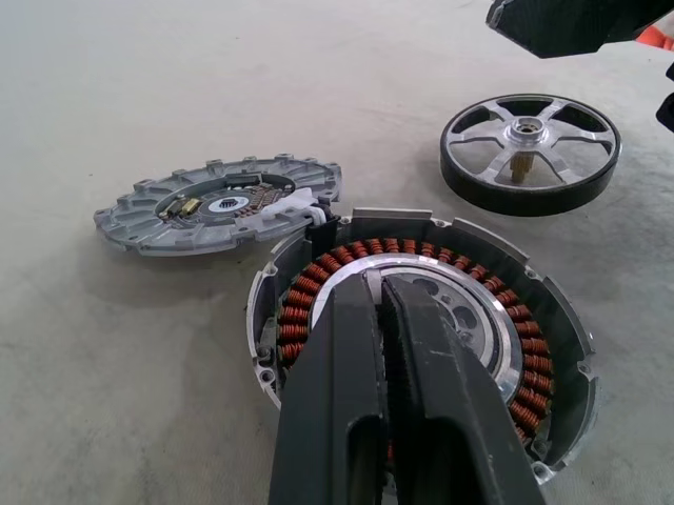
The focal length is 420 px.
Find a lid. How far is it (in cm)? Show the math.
Pixel: (221, 205)
Edges: (98, 229), (340, 180)
Apparent span = √((340 − 98)² + (229 − 180)²) = 247 px
Actual span ≈ 9.5 cm
Distance from the camera = focal length × actual span ÷ apparent span = 420 × 9.5 ÷ 247 = 16.2 cm
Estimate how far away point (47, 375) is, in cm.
12.3
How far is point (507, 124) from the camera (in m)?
0.198
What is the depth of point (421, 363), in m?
0.063
